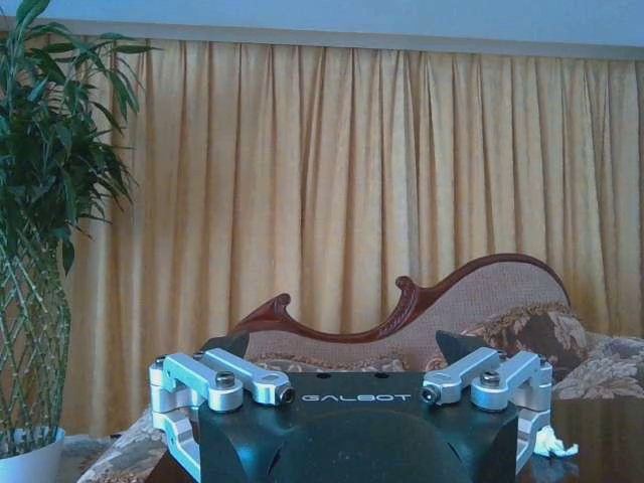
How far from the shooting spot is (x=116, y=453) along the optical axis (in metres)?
0.888

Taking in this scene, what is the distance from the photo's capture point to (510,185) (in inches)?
98.04

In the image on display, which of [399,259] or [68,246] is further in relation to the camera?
[399,259]

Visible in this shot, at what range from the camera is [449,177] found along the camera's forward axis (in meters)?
2.439

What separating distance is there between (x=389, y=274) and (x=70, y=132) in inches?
67.17

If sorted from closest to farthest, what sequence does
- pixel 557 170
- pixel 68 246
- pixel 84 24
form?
pixel 68 246 < pixel 84 24 < pixel 557 170

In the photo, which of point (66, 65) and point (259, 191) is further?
point (259, 191)

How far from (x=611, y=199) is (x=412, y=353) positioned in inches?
73.98

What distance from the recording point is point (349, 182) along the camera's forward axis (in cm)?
239.4

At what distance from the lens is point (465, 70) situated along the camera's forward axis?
2510 millimetres

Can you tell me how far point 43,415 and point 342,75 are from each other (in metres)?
2.292

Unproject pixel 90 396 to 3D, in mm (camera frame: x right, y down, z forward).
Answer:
(-1291, 832, 2173)

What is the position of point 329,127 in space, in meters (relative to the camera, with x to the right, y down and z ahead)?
(0.035, -0.720, 2.397)

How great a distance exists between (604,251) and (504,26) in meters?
1.508

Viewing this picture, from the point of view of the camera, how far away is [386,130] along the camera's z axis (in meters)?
2.412

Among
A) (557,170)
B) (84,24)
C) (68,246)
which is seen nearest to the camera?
(68,246)

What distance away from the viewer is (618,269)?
2533 millimetres

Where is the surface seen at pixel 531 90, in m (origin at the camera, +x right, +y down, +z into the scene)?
(1.337, -1.006, 2.533)

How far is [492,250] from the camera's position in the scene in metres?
2.466

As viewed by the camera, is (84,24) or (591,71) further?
(591,71)

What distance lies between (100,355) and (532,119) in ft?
9.690

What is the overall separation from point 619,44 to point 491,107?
0.732 meters

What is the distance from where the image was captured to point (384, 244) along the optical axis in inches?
93.36
